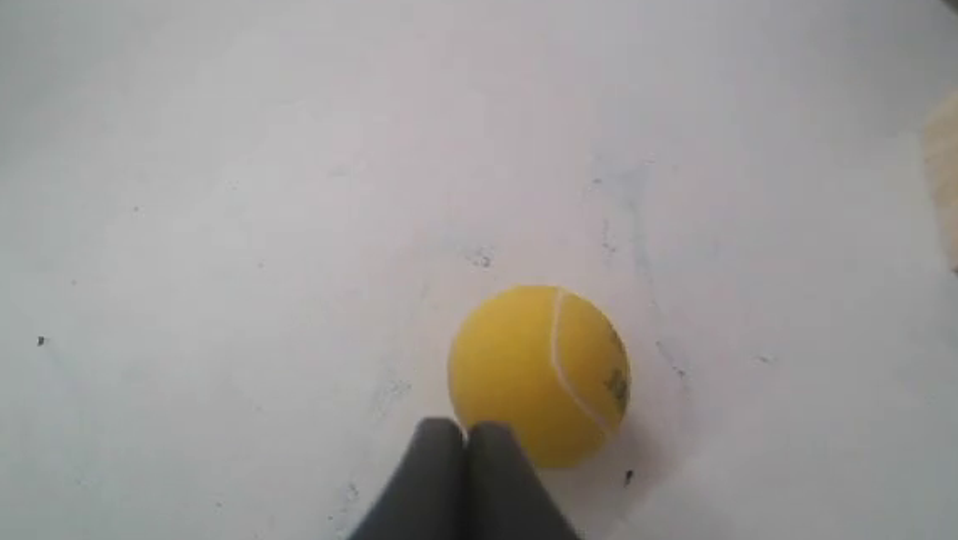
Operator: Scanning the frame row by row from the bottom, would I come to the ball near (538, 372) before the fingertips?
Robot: no
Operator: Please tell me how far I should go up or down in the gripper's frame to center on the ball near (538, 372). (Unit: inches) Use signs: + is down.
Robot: 1.8
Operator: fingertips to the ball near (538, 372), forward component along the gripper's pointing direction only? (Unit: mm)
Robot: 122
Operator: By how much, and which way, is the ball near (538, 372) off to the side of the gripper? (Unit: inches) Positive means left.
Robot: -1.0
